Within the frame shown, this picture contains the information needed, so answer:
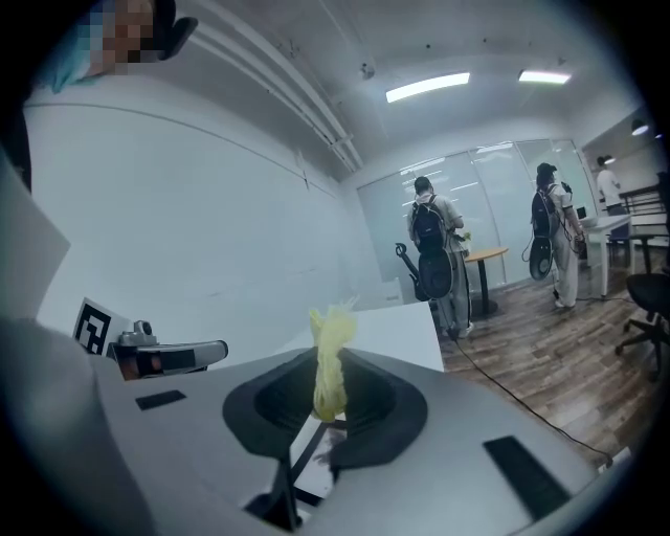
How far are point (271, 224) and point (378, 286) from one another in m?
0.878

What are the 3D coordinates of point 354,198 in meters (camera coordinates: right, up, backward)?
(0.387, 1.261, -2.629)

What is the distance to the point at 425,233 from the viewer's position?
130.9 centimetres

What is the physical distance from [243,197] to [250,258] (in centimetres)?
42.5

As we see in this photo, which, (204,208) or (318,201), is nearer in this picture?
(204,208)

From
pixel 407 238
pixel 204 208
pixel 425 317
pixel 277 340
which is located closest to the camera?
pixel 425 317

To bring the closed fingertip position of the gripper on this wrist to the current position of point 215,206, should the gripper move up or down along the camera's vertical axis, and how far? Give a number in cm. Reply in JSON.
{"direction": "up", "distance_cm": 40.7}

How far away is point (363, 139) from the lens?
2.365 meters

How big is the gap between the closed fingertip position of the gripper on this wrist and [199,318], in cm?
76.1

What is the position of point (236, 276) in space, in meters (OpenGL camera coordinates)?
(-0.521, -0.039, -0.777)

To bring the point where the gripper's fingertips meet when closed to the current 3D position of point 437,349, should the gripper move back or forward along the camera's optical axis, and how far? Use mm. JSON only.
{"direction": "forward", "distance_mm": 243}

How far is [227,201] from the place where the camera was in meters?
0.808

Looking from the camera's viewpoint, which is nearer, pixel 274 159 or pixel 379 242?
pixel 274 159

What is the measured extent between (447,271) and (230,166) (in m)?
1.869

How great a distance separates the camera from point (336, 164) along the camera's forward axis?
8.684ft

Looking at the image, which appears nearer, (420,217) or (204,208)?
(204,208)

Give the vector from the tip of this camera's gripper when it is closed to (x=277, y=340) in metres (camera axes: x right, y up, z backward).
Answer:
(-0.330, -0.387, -0.795)

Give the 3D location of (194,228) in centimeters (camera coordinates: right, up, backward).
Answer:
(-68.1, 20.3, -61.8)

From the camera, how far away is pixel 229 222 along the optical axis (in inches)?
31.57

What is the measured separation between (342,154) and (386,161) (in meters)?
0.837

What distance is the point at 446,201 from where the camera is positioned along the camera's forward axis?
119.4cm

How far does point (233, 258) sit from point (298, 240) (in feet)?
2.028

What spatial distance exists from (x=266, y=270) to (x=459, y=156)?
3.200 meters

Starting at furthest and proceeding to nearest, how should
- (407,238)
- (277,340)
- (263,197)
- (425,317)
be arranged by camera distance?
1. (407,238)
2. (263,197)
3. (277,340)
4. (425,317)

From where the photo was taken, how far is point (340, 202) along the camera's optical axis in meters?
2.471

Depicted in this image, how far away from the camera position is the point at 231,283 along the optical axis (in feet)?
2.448

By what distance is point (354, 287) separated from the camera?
2.093 meters
